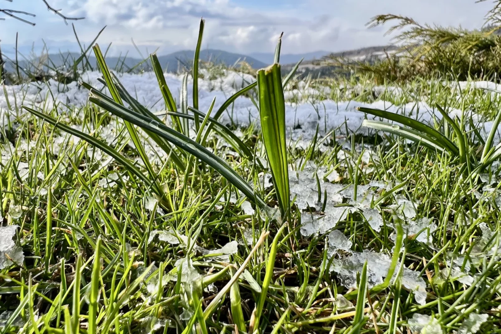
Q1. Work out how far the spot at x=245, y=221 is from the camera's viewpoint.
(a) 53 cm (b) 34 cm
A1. (b) 34 cm

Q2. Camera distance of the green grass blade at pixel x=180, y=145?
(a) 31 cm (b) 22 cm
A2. (a) 31 cm

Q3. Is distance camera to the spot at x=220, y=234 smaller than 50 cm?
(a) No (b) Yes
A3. (b) Yes

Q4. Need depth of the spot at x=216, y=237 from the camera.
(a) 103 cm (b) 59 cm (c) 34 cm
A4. (c) 34 cm

